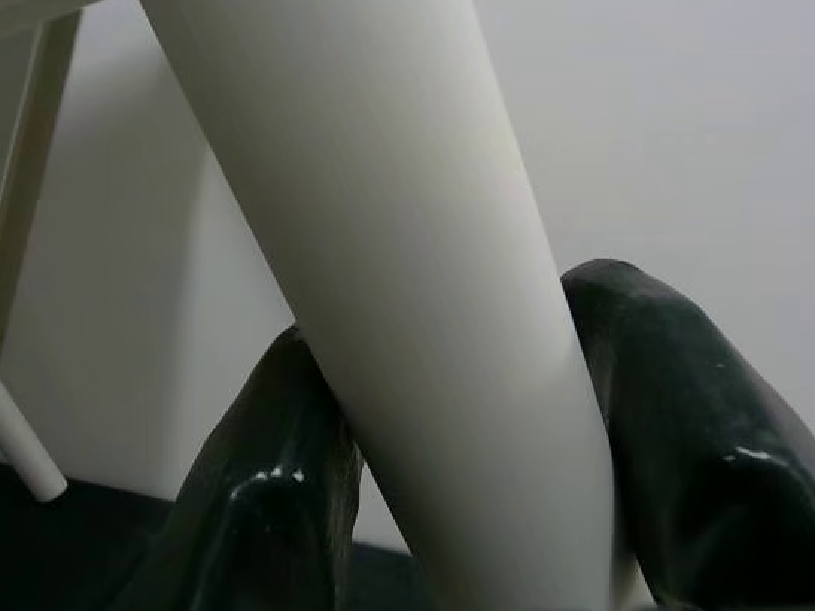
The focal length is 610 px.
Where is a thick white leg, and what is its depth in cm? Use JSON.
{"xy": [321, 36], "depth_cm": 5.6}
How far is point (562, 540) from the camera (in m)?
0.067
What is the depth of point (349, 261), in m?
0.060
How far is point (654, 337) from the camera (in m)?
0.066
